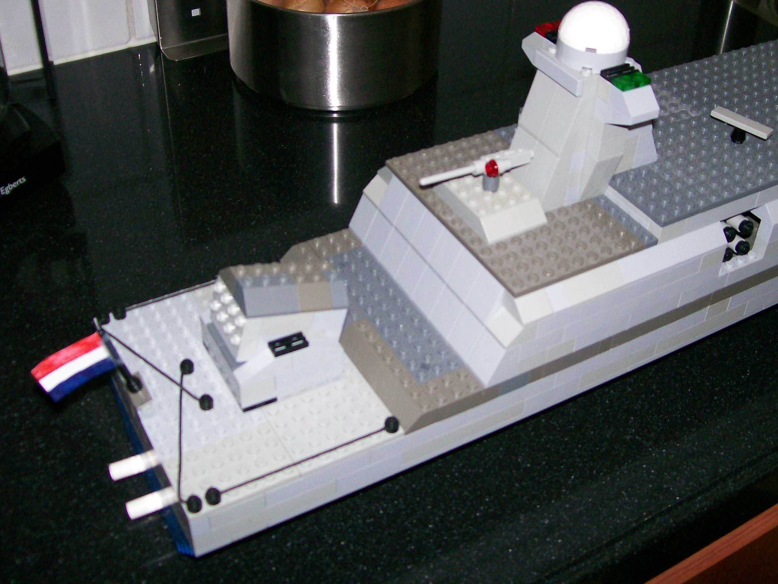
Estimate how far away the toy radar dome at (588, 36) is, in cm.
41.0
